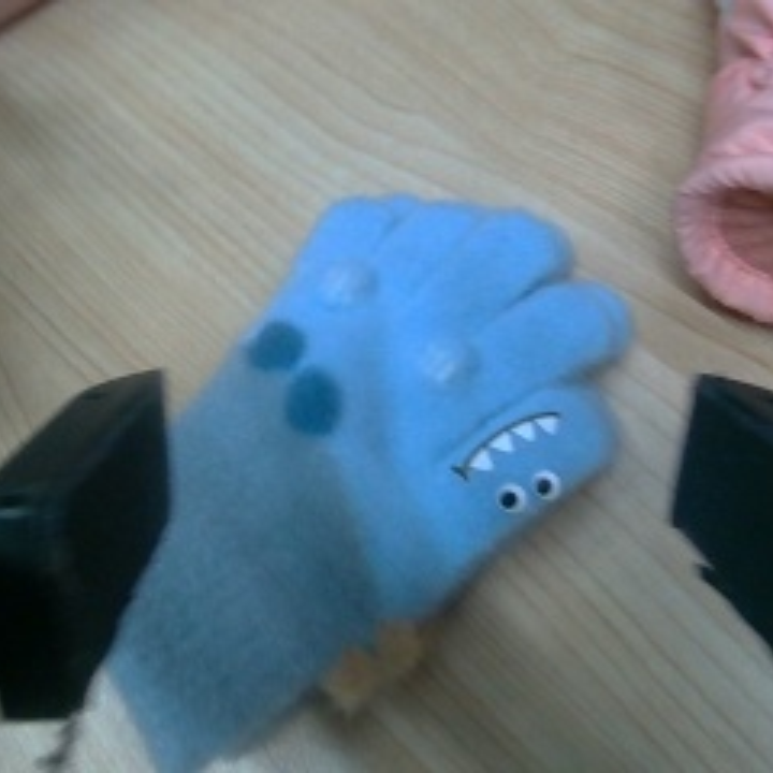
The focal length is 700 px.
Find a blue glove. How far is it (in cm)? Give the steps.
Pixel: (397, 436)
Edge pixels: (123, 697), (563, 235)
Apparent size = sqrt((563 - 123)^2 + (697 - 235)^2) = 638 px
True size ≈ 14.3 cm
Distance = focal length * true size / apparent size = 700 * 14.3 / 638 = 15.7 cm
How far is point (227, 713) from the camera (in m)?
0.128
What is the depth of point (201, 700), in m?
0.129
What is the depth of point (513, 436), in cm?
15.1
